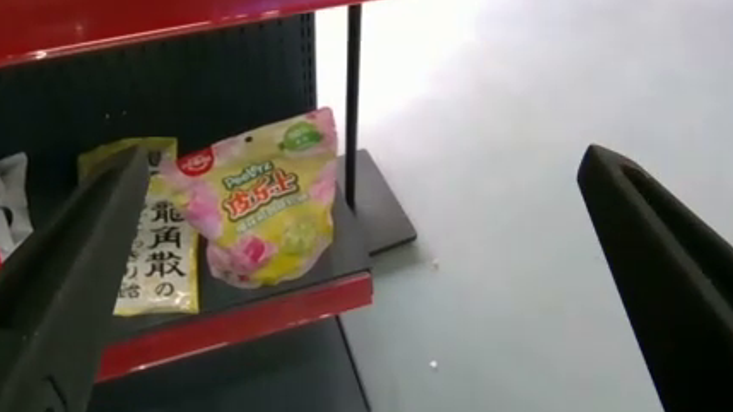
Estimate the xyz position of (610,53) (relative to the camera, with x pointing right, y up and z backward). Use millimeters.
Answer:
(746, 465, -1772)

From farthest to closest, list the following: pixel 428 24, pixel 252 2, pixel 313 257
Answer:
pixel 428 24 > pixel 313 257 > pixel 252 2

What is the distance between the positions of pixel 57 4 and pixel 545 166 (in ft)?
4.504

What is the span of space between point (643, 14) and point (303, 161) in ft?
5.703

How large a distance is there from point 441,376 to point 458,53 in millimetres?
981

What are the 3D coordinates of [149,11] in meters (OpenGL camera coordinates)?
(-0.119, 0.108, -0.299)

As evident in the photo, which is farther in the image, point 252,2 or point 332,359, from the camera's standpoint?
point 332,359

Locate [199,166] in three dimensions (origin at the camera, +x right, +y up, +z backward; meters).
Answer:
(-0.156, 0.036, -0.518)

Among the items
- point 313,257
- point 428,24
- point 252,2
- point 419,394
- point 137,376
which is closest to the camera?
point 252,2

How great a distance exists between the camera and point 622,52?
5.844 ft

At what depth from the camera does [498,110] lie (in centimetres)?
159.9

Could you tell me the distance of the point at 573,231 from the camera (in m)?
1.395

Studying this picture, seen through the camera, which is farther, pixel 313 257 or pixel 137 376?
pixel 137 376

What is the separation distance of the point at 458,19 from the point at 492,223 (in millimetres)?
753

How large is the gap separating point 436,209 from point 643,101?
0.746m

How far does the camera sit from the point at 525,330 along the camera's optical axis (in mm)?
1243

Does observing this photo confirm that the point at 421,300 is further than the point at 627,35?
No

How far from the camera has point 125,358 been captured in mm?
618

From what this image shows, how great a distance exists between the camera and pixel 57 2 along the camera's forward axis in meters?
0.283

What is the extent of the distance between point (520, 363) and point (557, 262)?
0.893ft

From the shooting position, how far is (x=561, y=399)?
1.166 m

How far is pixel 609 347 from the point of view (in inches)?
48.71

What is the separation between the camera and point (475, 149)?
151.2 centimetres
